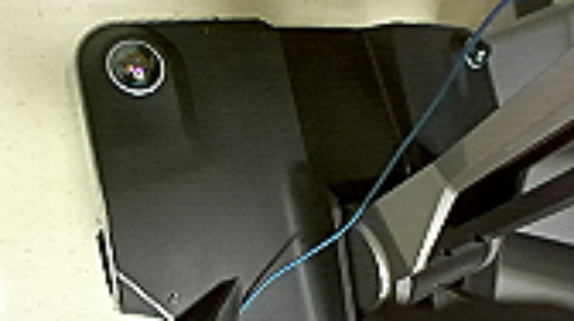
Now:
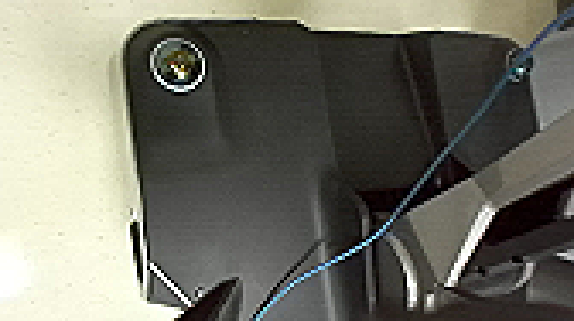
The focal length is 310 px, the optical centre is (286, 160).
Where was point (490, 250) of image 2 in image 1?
[454, 232]
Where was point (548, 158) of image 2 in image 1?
[501, 139]
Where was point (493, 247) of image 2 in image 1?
[457, 229]
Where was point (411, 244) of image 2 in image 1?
[381, 232]
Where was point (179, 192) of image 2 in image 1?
[145, 198]
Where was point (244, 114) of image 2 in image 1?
[209, 114]
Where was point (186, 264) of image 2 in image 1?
[157, 271]
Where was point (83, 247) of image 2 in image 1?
[54, 263]
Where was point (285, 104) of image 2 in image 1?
[250, 101]
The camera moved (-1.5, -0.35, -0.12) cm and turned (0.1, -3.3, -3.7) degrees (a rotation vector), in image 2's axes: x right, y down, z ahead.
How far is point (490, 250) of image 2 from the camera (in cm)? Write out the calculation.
Same point in image 1: (454, 232)
Lens distortion: small
Without the rotation = (454, 232) rotated by (-0.1, 3.3, 3.7) degrees = (473, 247)
Shift in x = 473 − 490 = -17 px
Pixels from centre = 473 − 286 = 187 px
Depth = (focal length × move right − pixels from centre × move ahead) / shift = (310 × (-1.5) − 187 × (-0.12)) / (-17) = (-465 − (-22.44)) / (-17) = -442.56 / (-17) = 26.0 cm
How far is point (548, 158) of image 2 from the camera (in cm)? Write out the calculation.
Same point in image 1: (501, 139)
Lens distortion: small
Without the rotation = (501, 139) rotated by (-0.1, 3.3, 3.7) degrees = (529, 154)
Shift in x = 529 − 548 = -19 px
Pixels from centre = 529 − 286 = 243 px
Depth = (focal length × move right − pixels from centre × move ahead) / shift = (310 × (-1.5) − 243 × (-0.12)) / (-19) = (-465 − (-29.16)) / (-19) = -435.84 / (-19) = 22.9 cm
